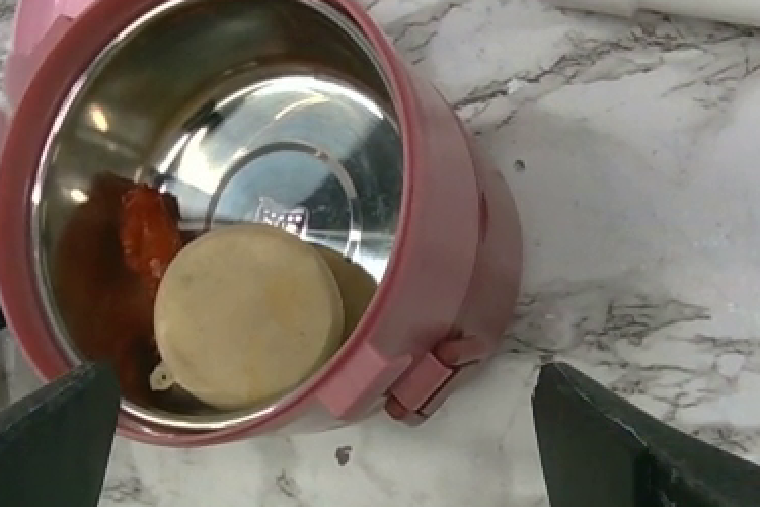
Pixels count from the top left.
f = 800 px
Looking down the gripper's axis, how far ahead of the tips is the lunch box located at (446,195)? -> ~3.3 in
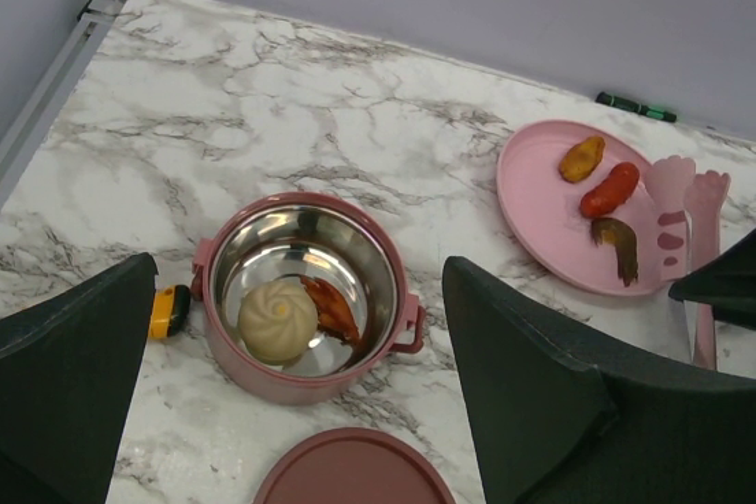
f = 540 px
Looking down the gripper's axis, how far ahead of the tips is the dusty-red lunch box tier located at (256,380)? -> ~2.3 in
